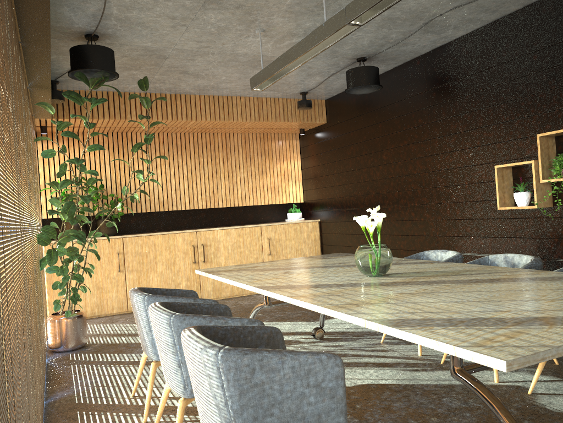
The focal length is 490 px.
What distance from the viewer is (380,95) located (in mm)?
7586

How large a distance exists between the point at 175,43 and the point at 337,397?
183 inches

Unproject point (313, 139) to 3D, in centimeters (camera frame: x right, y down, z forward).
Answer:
(63, -142, 956)

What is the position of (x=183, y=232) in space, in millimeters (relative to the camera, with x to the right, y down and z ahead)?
(-1684, 365, 8411)

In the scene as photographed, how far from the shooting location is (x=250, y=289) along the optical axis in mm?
3742

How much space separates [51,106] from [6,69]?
353cm

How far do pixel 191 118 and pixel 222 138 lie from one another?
4.63 feet

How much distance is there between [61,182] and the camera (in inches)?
211

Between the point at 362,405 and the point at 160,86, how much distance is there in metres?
5.56

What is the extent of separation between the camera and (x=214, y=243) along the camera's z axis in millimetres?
8627

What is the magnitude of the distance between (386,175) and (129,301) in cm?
461

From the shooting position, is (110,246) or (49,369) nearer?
(49,369)

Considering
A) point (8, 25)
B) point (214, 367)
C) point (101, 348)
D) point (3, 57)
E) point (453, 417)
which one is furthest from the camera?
point (101, 348)

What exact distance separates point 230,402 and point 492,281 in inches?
78.1

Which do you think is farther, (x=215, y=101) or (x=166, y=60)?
(x=215, y=101)

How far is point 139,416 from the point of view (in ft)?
12.2

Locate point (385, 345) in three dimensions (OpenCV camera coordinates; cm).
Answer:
(109, 141, 515)

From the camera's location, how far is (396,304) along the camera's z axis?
268 cm

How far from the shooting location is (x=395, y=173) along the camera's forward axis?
24.2 ft

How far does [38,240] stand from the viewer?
5.26m

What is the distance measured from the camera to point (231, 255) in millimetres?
8754

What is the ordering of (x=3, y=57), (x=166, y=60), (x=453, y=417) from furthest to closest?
(x=166, y=60)
(x=453, y=417)
(x=3, y=57)

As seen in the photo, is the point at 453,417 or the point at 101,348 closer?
the point at 453,417
